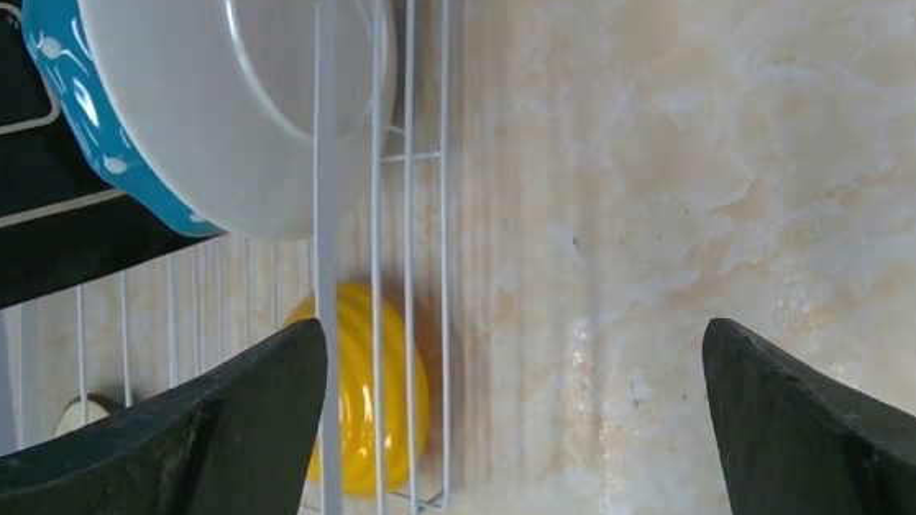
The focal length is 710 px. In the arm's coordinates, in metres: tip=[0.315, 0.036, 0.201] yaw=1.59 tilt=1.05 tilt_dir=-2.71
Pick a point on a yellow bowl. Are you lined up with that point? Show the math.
Yellow bowl: pixel (352, 292)
Going straight down, the gripper lands at: (772, 303)
Error right in the image ≈ -0.225 m
Error up in the image ≈ 0.001 m
Image right, in the arm's axes = (cos(yaw), sin(yaw)) = (cos(1.59), sin(1.59)) = (-0.019, 1.000)
Image up, in the arm's axes = (-sin(yaw), cos(yaw)) = (-1.000, -0.019)
Move = error right × image right + error up × image up = -0.225 × (-0.019, 1.000) + 0.001 × (-1.000, -0.019) = (0.003, -0.225) m
Goal = tip + move = (0.315, 0.036) + (0.003, -0.225) = (0.318, -0.189) m
Distance to move = √(0.003² + (-0.225)²) = 0.225 m
Lined up (within 0.02 m)? 0.225 ≥ 0.02, so no
